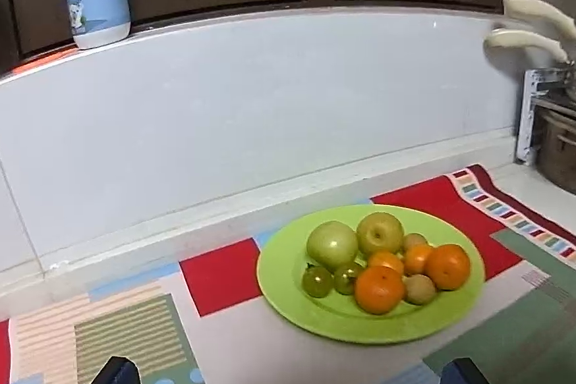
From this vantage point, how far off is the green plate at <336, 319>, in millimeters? 331
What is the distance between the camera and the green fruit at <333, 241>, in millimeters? 374
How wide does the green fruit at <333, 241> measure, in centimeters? 4.6
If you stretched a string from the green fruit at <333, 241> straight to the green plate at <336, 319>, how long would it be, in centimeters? 7.8
